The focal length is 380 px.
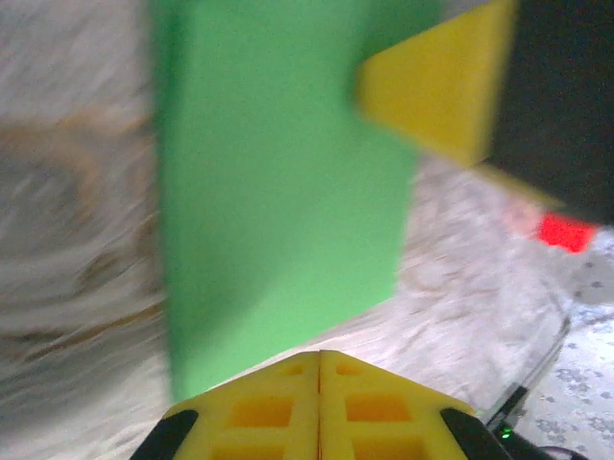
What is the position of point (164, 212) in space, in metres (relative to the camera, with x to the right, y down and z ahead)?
(-0.032, -0.004, 0.080)

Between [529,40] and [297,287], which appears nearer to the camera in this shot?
[529,40]

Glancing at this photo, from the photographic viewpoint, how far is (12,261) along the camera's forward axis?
6.4 centimetres

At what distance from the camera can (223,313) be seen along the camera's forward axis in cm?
10.1

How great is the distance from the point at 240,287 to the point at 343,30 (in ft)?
0.241

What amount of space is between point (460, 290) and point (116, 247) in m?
0.193

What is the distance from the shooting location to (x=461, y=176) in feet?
0.564

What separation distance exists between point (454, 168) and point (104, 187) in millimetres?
140

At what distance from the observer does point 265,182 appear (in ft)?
0.316

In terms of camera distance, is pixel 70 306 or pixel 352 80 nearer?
pixel 70 306

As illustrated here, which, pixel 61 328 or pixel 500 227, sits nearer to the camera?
pixel 61 328

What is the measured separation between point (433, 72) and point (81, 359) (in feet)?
0.332

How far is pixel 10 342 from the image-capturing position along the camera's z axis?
0.223ft

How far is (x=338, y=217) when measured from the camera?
0.121 metres

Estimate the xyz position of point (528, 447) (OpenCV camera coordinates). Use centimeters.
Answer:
(23.2, 23.2, 39.9)

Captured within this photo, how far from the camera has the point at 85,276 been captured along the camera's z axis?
0.074 meters

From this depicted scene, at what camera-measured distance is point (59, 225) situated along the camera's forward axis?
6.8cm
